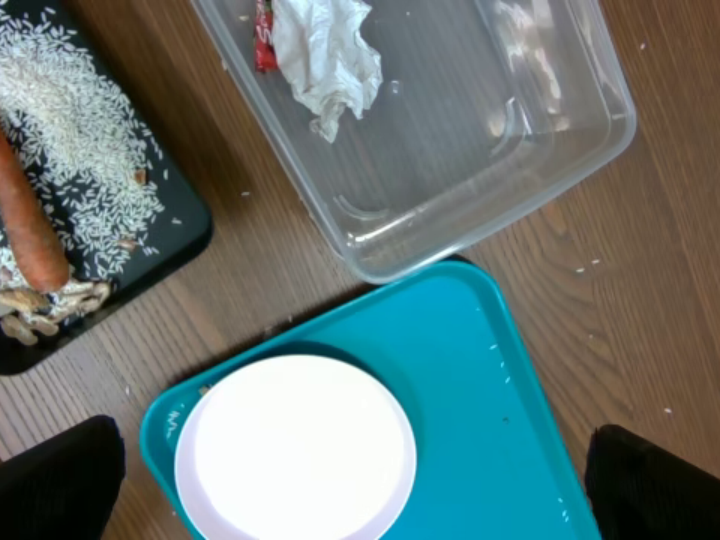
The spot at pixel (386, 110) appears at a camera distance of 14 inches.
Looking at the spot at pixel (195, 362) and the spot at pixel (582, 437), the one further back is the spot at pixel (582, 437).
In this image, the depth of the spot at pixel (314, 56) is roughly 11 inches.
